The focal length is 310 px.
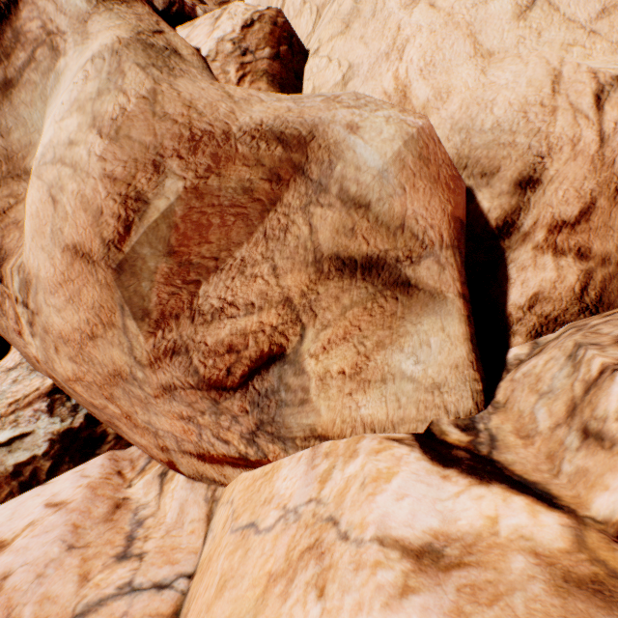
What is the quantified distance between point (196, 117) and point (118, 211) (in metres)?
1.72

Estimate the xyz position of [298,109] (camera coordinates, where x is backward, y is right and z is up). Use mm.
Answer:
(-4590, -151, 2962)

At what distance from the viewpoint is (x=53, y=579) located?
4.26 metres

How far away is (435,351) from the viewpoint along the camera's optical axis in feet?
15.0

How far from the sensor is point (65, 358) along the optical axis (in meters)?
5.36

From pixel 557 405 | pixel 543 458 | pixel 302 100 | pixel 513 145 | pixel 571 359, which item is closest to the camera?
pixel 543 458

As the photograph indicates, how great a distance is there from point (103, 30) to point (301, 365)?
621 centimetres

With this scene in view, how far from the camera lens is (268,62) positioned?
756 cm

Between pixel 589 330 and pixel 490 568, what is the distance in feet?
11.8

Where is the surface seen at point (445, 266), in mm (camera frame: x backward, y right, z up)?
(-4652, 2057, 632)

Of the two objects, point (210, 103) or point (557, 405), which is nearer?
point (557, 405)

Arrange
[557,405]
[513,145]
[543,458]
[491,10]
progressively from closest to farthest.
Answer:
[543,458] → [557,405] → [513,145] → [491,10]

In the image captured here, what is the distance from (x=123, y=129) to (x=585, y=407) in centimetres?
628

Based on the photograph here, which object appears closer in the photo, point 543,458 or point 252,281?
point 543,458

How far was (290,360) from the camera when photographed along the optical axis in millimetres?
4469

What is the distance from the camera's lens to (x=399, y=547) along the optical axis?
235cm

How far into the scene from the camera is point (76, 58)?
16.4ft

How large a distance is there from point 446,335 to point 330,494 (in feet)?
8.96

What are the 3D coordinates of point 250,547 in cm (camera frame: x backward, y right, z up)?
(-344, -65, -265)

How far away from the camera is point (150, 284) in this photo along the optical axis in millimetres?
4309

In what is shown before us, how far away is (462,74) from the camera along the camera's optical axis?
600 cm

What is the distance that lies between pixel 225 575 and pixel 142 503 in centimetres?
333
